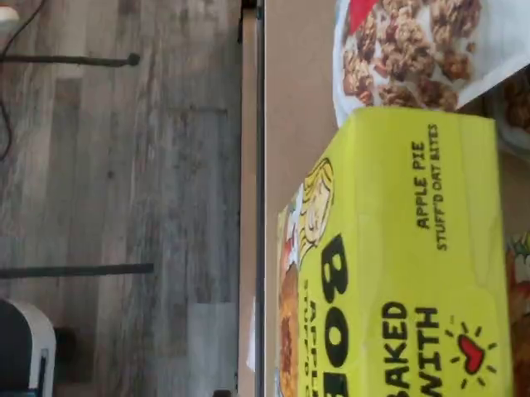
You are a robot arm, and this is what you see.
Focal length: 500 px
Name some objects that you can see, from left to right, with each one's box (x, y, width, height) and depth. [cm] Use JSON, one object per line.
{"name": "black and white chair", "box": [0, 299, 56, 98], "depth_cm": 64.4}
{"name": "yellow snack box", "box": [276, 108, 237, 289], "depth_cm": 14.7}
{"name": "white granola bag", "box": [333, 0, 197, 126], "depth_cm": 22.6}

